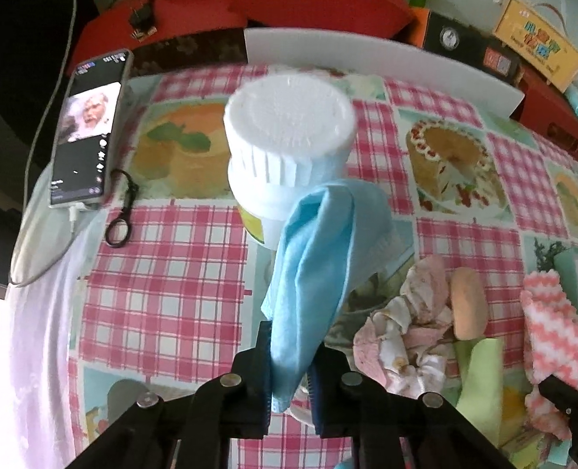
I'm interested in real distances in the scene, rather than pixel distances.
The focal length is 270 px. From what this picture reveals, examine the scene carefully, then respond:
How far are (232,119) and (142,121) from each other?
0.641 ft

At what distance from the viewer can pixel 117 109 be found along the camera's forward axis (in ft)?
0.611

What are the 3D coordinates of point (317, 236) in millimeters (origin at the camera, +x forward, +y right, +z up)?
(73, 8, -1)

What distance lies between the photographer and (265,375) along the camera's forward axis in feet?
0.243

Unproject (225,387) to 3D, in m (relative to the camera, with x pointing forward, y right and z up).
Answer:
(0.066, -0.018, -0.043)

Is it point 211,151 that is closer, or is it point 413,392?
point 413,392

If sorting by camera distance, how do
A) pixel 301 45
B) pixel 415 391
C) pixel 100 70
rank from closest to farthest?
pixel 415 391 → pixel 100 70 → pixel 301 45

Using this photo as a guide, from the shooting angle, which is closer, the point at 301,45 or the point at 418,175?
the point at 418,175

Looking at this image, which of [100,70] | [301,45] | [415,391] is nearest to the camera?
[415,391]

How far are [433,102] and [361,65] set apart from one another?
9.9 cm

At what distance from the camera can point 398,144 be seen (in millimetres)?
213

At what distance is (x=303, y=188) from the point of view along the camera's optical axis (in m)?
0.100

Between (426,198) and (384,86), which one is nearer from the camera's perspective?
(426,198)

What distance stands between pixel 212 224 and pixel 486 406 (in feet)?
0.764

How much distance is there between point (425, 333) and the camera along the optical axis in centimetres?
13.3

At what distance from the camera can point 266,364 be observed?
8.0cm

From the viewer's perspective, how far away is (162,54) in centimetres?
36.0

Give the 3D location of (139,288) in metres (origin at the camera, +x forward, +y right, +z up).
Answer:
(0.160, -0.103, -0.035)

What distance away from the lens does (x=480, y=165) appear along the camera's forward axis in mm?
211

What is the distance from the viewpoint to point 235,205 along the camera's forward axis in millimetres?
189

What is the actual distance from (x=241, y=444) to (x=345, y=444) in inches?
2.62

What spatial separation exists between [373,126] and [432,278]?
0.146m

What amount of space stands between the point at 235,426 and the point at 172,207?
0.542 feet
